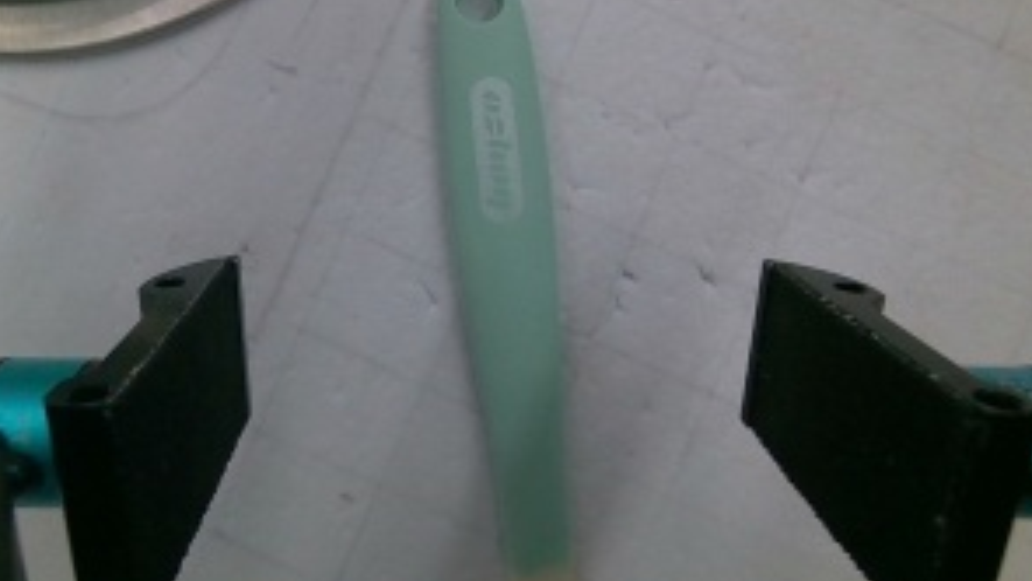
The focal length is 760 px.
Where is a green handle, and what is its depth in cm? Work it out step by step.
Location: (498, 180)
Edges: (458, 268), (555, 258)
Size in pixels = √((555 - 458)² + (268 - 258)²) = 98 px
Real size ≈ 1.7 cm
Depth = focal length × real size / size in pixels = 760 × 1.7 / 98 = 13.2 cm
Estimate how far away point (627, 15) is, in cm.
13.6
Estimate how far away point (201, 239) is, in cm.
13.6
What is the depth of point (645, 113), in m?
0.136
